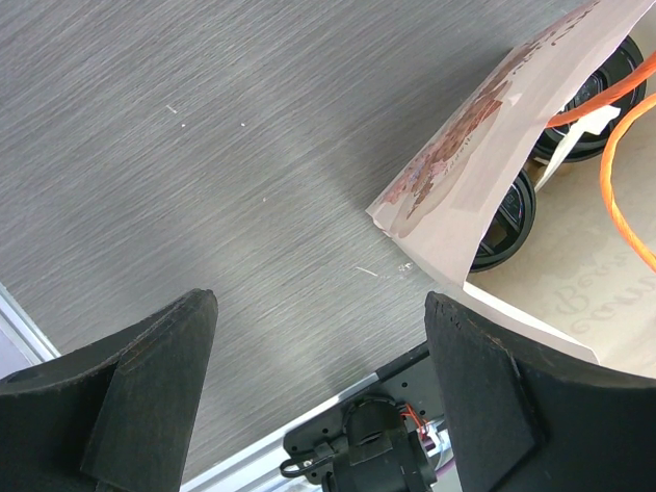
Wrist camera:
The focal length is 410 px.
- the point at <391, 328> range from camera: 430 millimeters.
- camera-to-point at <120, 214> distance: 396 millimeters.
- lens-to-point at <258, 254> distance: 409 millimeters.
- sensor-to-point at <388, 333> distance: 431 millimeters.
